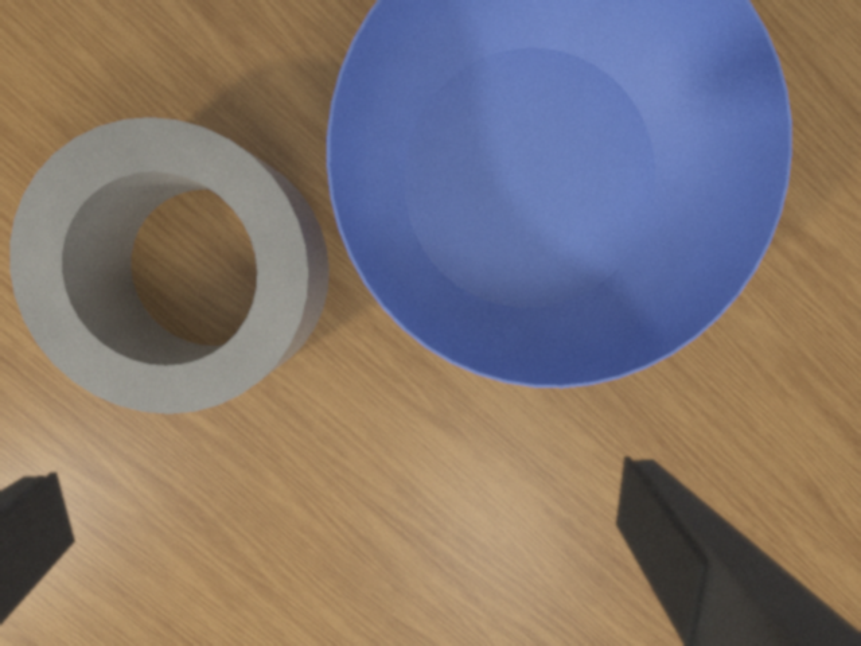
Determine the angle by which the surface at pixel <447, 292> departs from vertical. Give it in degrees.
51
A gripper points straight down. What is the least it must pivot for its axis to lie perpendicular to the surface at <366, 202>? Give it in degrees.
56
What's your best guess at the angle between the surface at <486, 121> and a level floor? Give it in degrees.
0
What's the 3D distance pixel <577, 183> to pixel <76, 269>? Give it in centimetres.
22.0
